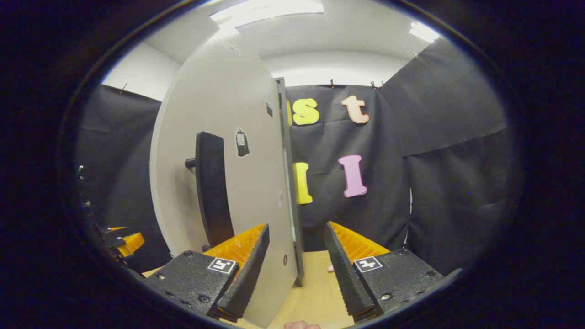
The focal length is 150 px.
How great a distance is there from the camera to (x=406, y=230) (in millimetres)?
752

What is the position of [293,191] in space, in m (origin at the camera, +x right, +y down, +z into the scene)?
(0.001, 0.075, 0.409)

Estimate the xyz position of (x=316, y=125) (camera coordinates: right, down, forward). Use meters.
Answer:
(0.163, -0.333, 0.955)

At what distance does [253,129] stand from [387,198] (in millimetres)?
952

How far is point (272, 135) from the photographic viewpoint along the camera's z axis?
360mm

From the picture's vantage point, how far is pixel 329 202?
890 millimetres

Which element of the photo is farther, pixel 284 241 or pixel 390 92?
pixel 390 92

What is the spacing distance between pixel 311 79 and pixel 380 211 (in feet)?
4.220

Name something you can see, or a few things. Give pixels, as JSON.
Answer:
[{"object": "black handle", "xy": [212, 191]}, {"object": "door", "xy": [228, 137]}]

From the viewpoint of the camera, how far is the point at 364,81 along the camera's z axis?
3.104ft

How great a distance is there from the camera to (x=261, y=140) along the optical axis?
30.4 centimetres

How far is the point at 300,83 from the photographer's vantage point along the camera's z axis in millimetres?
1028

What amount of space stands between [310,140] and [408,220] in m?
1.000

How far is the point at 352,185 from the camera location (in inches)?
33.90

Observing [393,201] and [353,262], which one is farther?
[393,201]

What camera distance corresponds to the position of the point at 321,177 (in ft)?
2.996

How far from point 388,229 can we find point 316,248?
1.786ft

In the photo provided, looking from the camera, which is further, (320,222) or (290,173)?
(320,222)
